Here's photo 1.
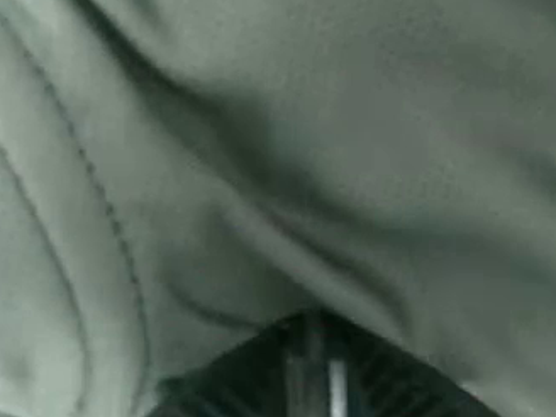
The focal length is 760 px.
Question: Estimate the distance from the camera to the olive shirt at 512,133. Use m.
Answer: 0.134

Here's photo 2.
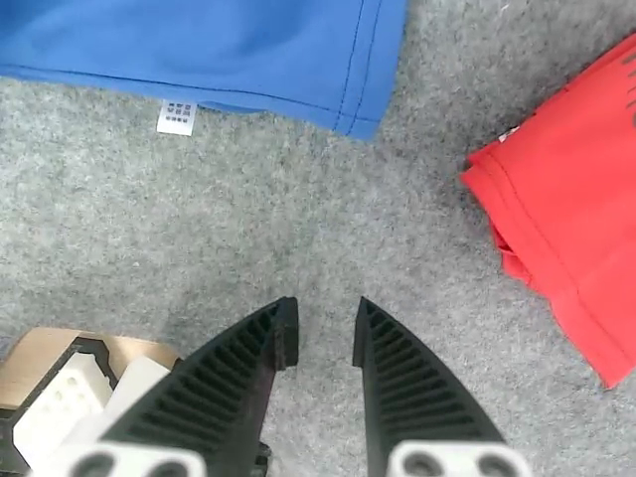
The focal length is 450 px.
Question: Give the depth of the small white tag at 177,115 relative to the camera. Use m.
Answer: 0.201

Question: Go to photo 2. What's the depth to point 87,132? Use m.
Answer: 0.200

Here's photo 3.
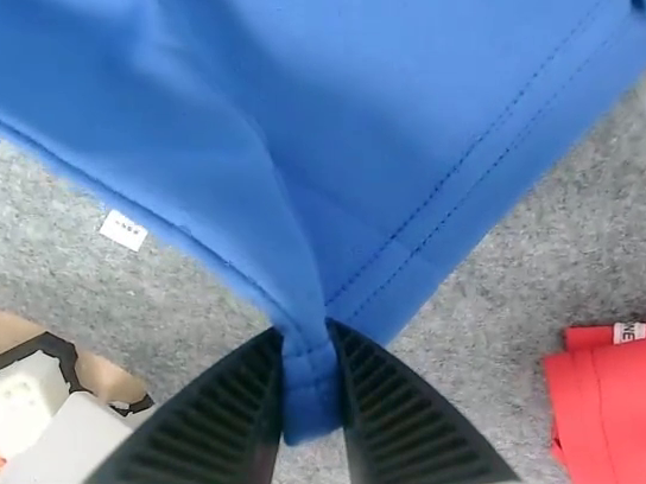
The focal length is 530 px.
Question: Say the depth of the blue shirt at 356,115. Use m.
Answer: 0.155

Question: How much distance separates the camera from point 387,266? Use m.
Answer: 0.159

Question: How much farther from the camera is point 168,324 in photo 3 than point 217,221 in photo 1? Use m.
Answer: 0.082

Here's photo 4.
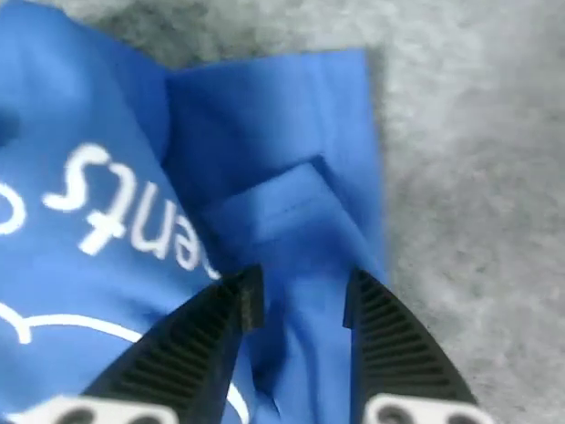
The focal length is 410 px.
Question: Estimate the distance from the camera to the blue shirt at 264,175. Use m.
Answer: 0.127

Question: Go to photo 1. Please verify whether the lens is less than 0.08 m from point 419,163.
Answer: No

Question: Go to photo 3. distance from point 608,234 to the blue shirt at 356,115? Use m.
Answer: 0.095

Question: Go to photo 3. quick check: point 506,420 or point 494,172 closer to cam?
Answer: point 494,172

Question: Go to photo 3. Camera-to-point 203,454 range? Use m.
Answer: 0.088

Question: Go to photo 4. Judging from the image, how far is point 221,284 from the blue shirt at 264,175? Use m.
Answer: 0.035

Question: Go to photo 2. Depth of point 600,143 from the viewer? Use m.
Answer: 0.202

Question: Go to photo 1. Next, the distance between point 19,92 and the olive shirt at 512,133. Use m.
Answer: 0.085

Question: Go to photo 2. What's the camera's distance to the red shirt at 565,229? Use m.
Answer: 0.208

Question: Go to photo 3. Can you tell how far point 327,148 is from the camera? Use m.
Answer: 0.160

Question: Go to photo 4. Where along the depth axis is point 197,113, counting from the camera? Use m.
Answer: 0.124

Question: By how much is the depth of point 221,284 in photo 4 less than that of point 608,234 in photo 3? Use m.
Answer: 0.055

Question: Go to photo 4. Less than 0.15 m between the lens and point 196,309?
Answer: Yes

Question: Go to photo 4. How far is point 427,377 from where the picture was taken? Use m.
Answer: 0.084

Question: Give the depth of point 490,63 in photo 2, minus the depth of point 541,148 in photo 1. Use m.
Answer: 0.072

